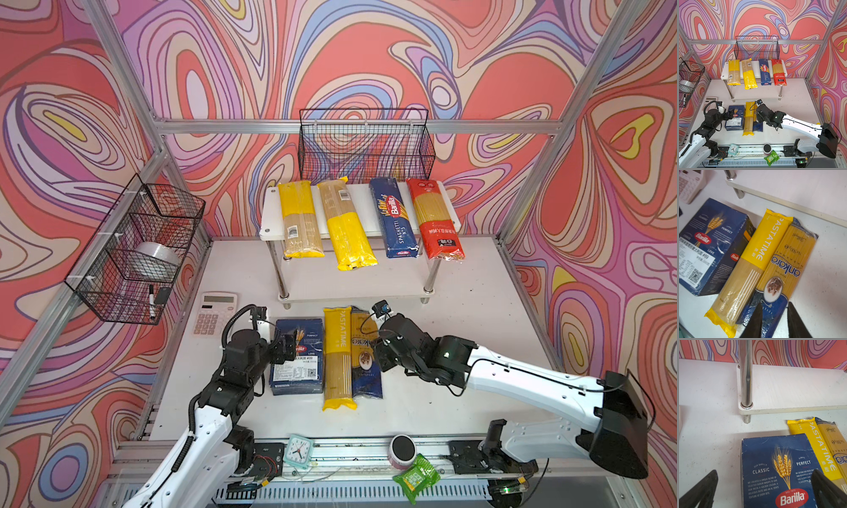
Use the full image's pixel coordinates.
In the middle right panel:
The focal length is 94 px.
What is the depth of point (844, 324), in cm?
20.4
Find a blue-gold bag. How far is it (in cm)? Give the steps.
Location: (783, 259)
Edges: (764, 270), (795, 286)
Size in the image = √((795 − 764)² + (286 − 270)²) = 35 px
Physical size ≈ 8.1 cm
Depth = focal length × physical size / size in the image = 94 × 8.1 / 35 = 21.8 cm
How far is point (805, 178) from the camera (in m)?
0.244
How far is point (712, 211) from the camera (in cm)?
24.4
